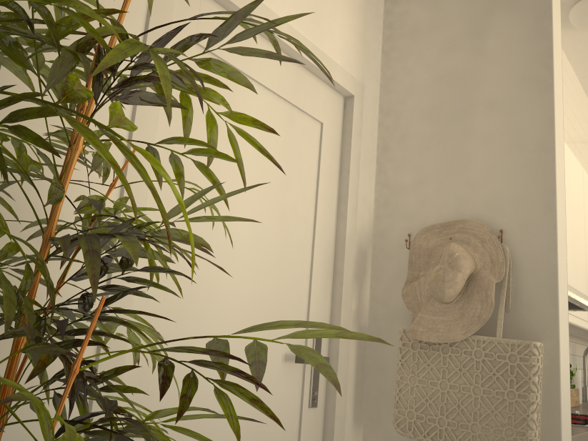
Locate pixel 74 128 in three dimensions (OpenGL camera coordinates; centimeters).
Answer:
(-15, 7, -45)

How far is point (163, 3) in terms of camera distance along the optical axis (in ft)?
4.61

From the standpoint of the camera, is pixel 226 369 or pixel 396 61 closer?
pixel 226 369

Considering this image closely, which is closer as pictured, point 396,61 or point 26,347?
point 26,347

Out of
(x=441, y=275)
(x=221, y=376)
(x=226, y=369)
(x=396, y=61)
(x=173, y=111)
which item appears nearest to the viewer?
(x=226, y=369)

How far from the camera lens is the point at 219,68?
0.78 metres

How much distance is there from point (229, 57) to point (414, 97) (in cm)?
81

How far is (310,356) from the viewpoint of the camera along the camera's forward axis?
709 mm

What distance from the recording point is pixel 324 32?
1.99m

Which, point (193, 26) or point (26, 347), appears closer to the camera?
point (26, 347)

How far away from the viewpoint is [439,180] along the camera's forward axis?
6.83 feet

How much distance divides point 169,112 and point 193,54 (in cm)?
79

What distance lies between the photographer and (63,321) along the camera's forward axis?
0.65 metres

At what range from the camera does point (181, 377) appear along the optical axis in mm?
1457

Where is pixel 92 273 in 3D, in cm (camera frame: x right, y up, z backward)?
(-18, -5, -57)

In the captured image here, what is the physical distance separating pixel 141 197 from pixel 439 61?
1288mm

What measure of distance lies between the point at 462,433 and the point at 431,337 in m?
0.28

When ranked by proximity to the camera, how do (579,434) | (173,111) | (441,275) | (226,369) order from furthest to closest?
1. (579,434)
2. (441,275)
3. (173,111)
4. (226,369)

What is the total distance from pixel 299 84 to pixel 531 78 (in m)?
0.74

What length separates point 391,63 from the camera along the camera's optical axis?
2291 mm

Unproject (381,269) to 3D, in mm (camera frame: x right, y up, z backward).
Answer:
(294, -166, -2135)

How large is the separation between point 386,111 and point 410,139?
0.15m

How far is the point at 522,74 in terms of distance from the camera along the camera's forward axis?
1995mm
